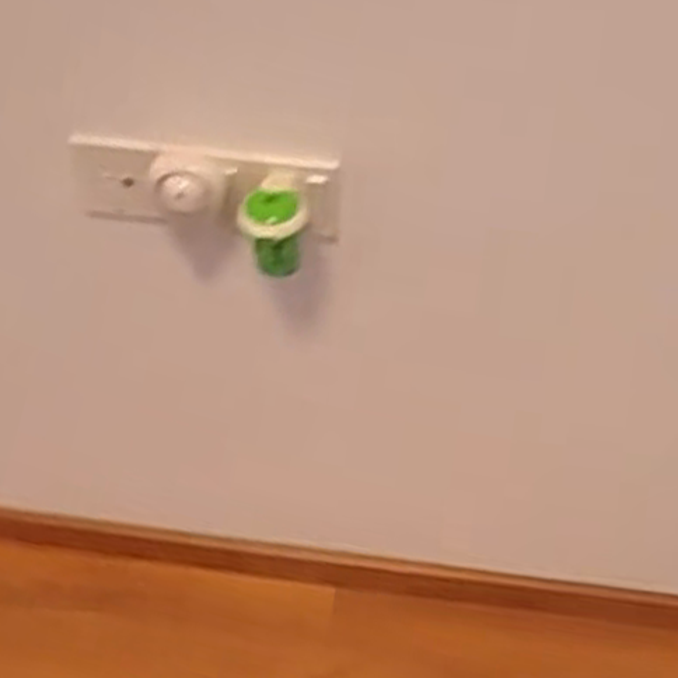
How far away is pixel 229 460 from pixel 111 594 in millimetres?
278

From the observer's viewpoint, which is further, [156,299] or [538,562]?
[538,562]

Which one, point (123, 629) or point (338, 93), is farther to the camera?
point (123, 629)

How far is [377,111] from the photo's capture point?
661 mm

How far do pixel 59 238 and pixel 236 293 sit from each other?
0.622 feet

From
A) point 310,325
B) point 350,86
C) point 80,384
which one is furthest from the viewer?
point 80,384

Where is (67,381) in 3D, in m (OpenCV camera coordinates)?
(-0.321, 0.050, 1.255)

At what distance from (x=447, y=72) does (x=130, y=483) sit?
907mm

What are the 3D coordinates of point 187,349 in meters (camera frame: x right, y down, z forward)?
(-0.170, 0.012, 1.191)

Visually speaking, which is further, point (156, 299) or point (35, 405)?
point (35, 405)

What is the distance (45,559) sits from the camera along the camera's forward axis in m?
1.466

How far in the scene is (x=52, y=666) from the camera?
1.360 metres

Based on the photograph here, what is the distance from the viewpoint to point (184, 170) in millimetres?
942

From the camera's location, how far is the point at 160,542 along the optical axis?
4.718 feet

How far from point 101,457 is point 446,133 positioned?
819 mm

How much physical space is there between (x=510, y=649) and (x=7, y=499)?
68.3 centimetres

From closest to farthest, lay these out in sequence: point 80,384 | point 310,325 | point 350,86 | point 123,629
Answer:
point 350,86
point 310,325
point 80,384
point 123,629

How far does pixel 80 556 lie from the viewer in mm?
1460

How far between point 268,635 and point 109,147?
2.310ft

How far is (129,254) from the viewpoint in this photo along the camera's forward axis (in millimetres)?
1093

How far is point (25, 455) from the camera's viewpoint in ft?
4.434

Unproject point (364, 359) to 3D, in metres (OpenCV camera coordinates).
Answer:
(0.027, 0.022, 1.173)

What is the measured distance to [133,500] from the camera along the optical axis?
1.392m
